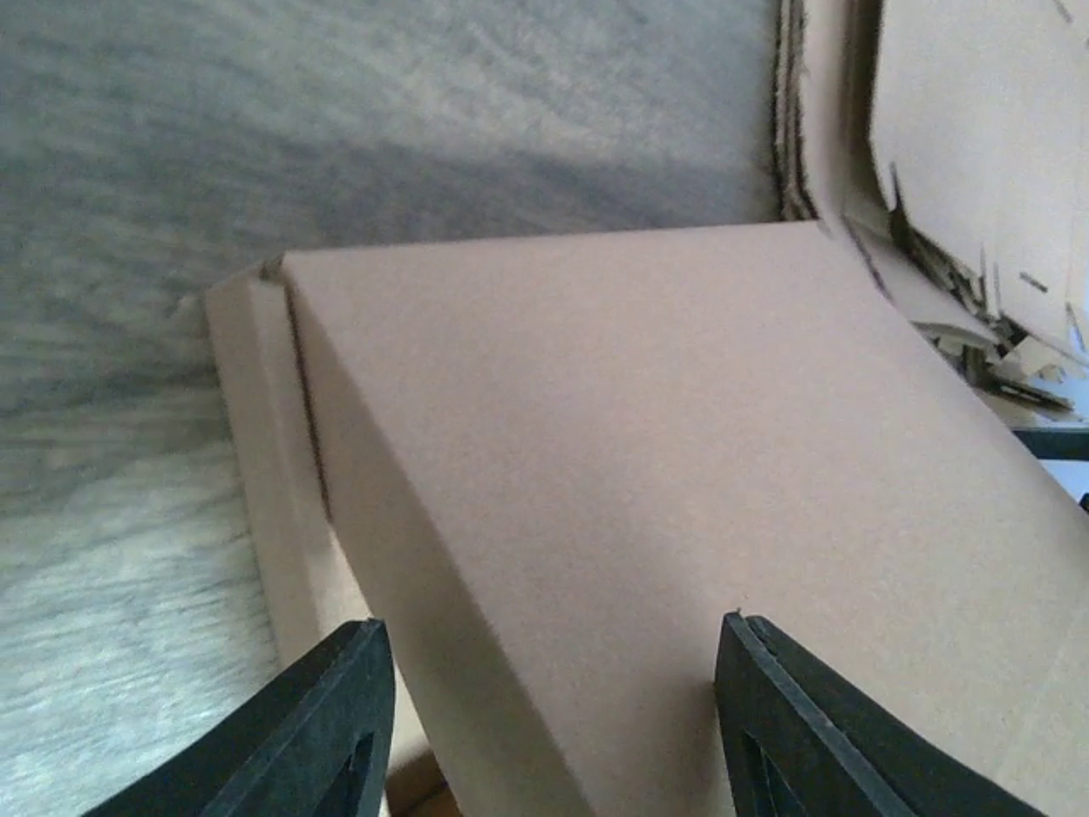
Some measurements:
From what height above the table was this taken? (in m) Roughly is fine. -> 0.14
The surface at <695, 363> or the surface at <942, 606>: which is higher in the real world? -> surface at <942, 606>
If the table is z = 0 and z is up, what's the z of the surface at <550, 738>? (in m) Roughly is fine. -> 0.08
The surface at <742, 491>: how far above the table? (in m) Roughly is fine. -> 0.07
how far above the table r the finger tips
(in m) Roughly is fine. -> 0.07
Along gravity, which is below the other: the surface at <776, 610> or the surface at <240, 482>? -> surface at <240, 482>
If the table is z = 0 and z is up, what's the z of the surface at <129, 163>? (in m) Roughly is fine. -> 0.00
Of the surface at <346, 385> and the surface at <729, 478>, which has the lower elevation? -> surface at <346, 385>
